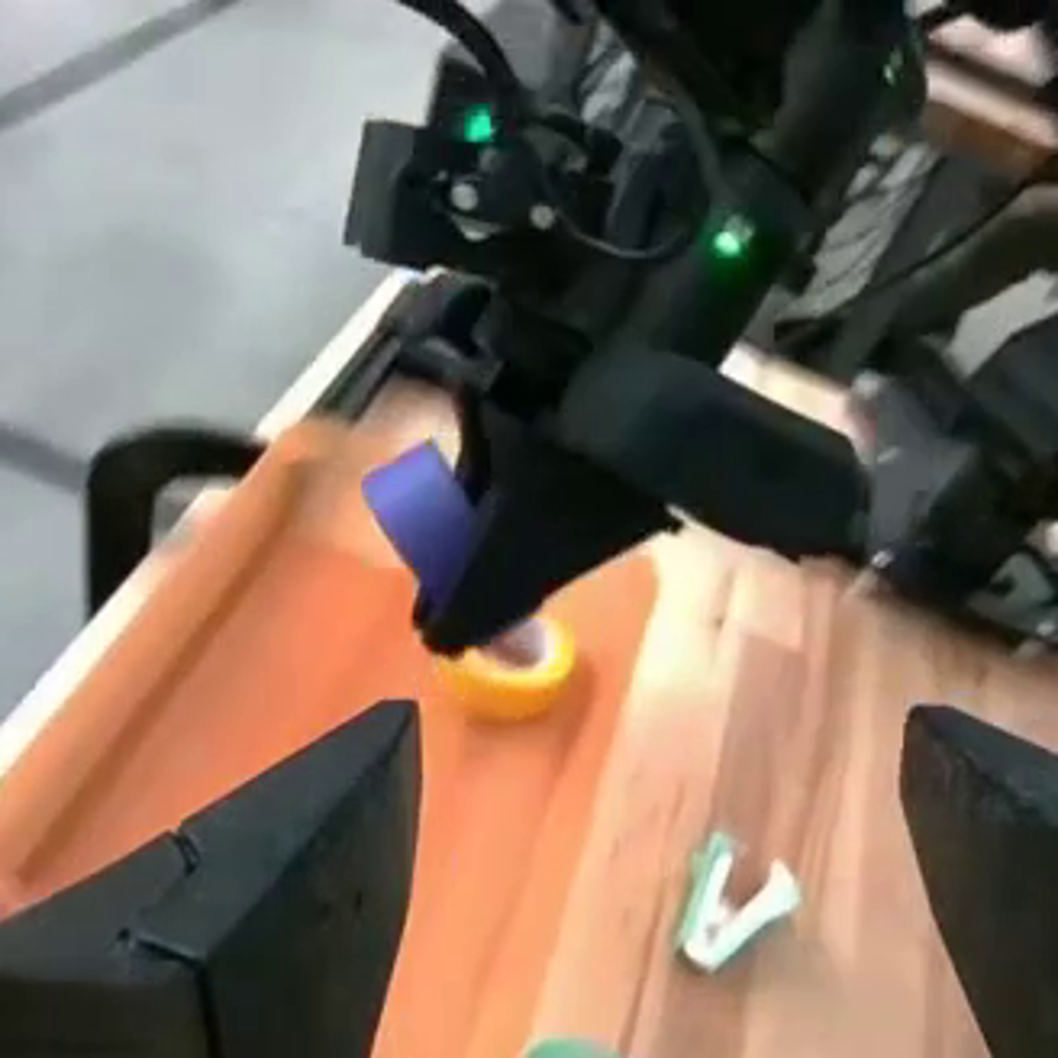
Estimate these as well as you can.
What is the longest dimension of the purple tape roll at (420, 504)?
A) 25 mm B) 16 mm C) 10 mm D) 38 mm
D)
What's the minimum gripper opening that fits around the purple tape roll at (420, 504)?
25 mm
Depth-wise, which is further back, the purple tape roll at (420, 504) or the yellow roll at (508, 678)?
A) the purple tape roll B) the yellow roll
B)
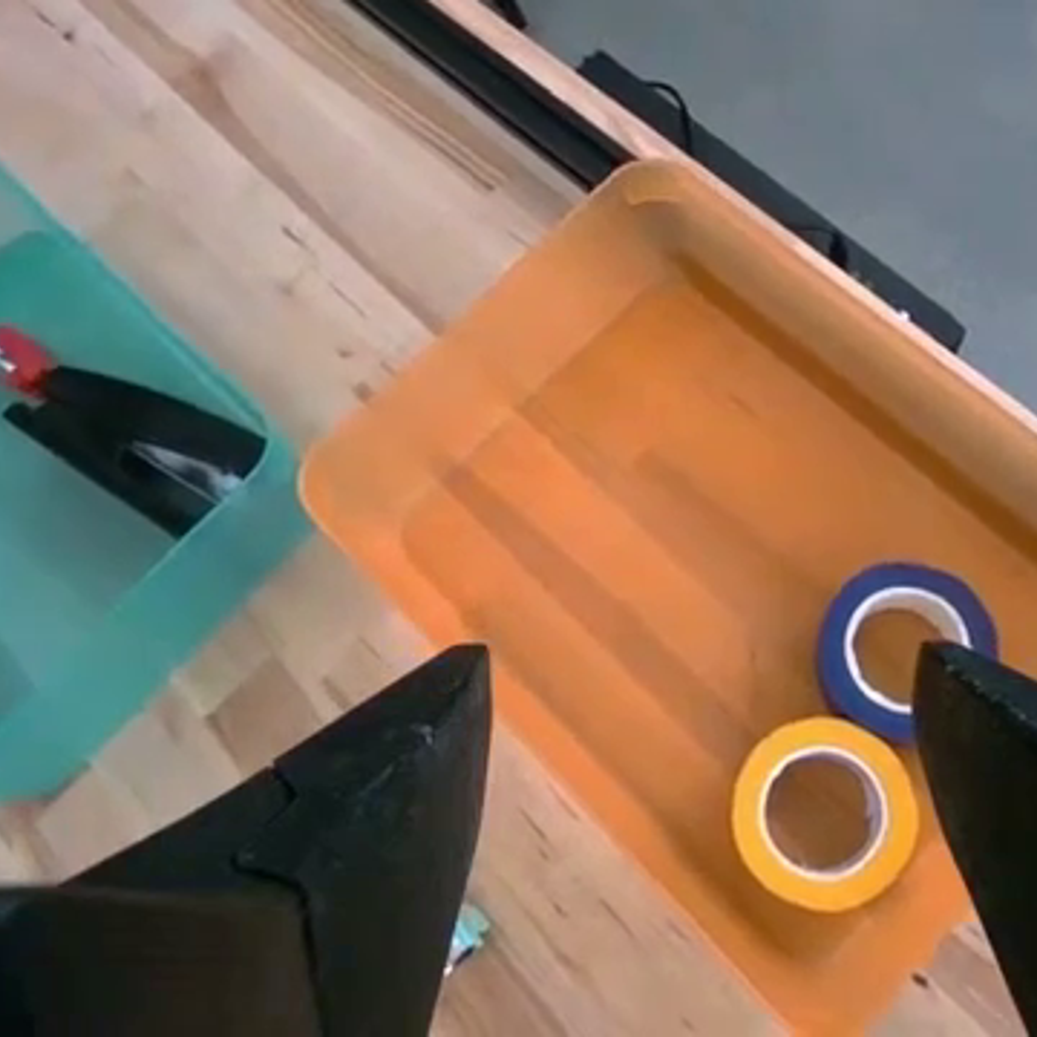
What's the minimum gripper opening that fits around the yellow tape roll at (813, 738)?
A) 60 mm B) 39 mm C) 143 mm D) 92 mm
A)
Depth-wise, which is further back, the yellow tape roll at (813, 738) or the orange tray at (678, 436)?
A) the yellow tape roll B) the orange tray
B)
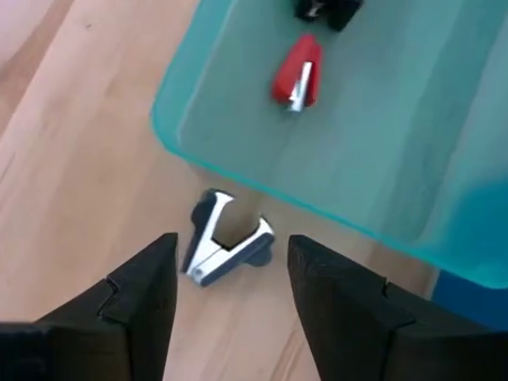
What's the minimum gripper opening that fits around the small red stapler remover at (295, 85)?
A) 6 mm B) 24 mm C) 12 mm D) 3 mm
B)
